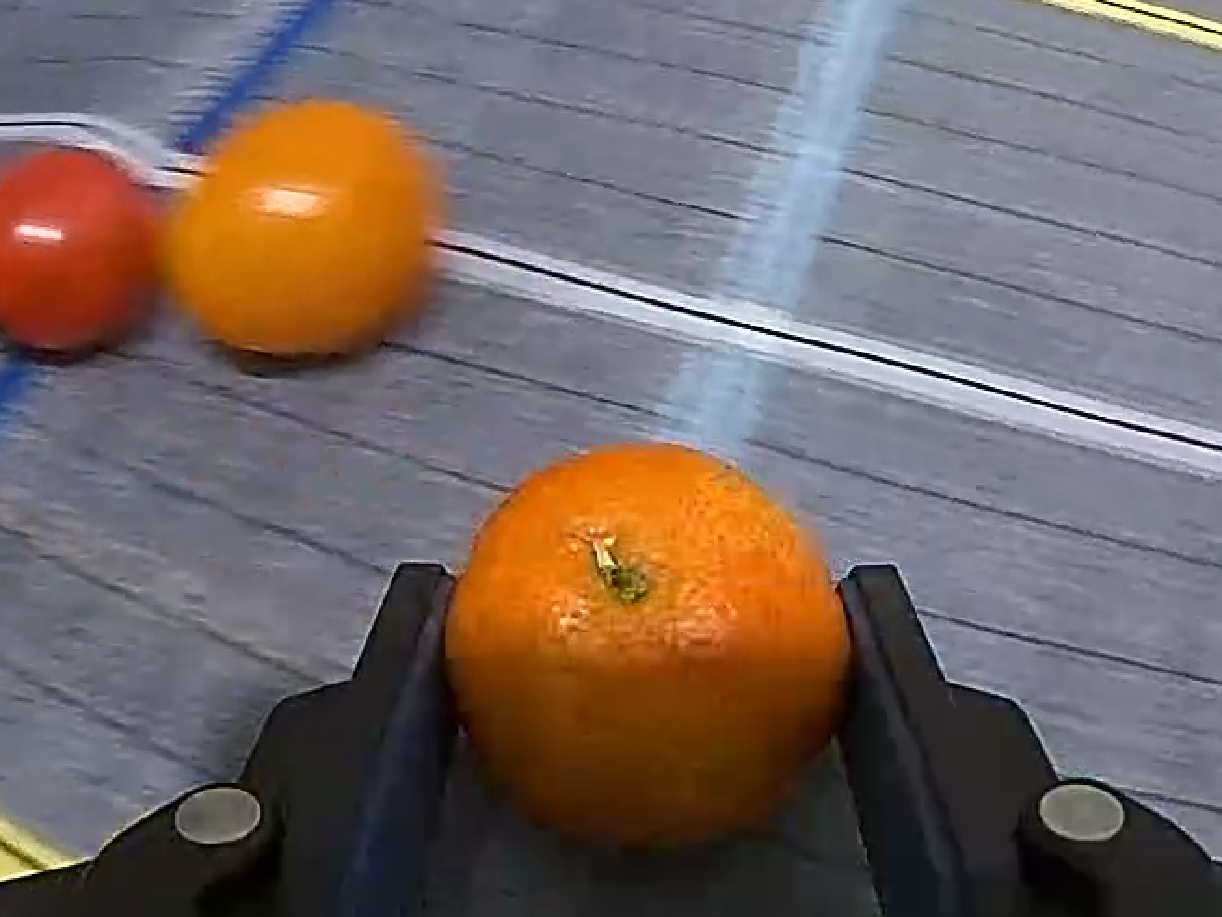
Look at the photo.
If this photo were mirrored by mistake, on which side of the orange tangerine at (646, 642) would the red tomato at (60, 246) appear, left or right? Answer in JSON. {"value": "right"}
Moving a pointer leftward across the image, is the orange tangerine at (646, 642) reached after the red tomato at (60, 246)? Answer in JSON. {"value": "no"}
Which wording, closer to or farther from, turns 'the red tomato at (60, 246) is ___ the lens than the orange tangerine at (646, 642)' into a correct statement? Answer in JSON. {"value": "farther from"}
Which direction should the red tomato at (60, 246) be pushed, toward the camera or away from the camera, so it ends up the same distance from the lens as the orange tangerine at (646, 642)? Answer in JSON. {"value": "toward the camera"}
